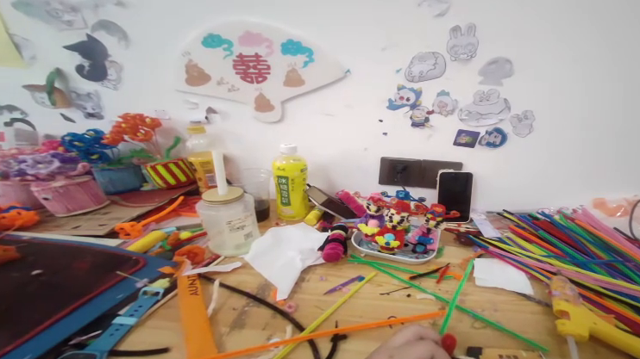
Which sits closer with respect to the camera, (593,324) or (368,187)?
(593,324)

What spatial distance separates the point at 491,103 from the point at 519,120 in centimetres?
7.0

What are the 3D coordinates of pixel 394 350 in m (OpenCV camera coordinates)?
(0.062, 0.186, 0.224)

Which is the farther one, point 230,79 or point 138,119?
point 138,119

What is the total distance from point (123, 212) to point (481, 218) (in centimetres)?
67.1

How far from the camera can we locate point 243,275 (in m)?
0.447

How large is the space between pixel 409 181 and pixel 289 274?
1.041 feet

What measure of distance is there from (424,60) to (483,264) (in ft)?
1.528

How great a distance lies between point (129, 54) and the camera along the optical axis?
0.594 meters

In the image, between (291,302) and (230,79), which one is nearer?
(291,302)

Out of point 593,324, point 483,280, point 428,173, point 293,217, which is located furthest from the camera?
point 293,217

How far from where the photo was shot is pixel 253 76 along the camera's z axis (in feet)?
1.775

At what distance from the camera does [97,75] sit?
0.637 m

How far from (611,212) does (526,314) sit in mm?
381

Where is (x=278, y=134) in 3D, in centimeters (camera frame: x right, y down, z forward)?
(-7.9, -12.3, 59.8)

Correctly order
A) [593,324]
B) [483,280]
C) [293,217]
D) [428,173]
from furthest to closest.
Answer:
1. [293,217]
2. [428,173]
3. [483,280]
4. [593,324]

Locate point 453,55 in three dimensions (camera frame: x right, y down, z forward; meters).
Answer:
(0.223, -0.281, 0.416)

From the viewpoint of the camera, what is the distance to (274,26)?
483 millimetres

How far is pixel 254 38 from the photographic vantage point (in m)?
0.503

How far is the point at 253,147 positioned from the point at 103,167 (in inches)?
11.95

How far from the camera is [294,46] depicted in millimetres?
490

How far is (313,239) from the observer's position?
19.81 inches

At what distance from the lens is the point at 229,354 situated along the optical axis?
0.332 meters
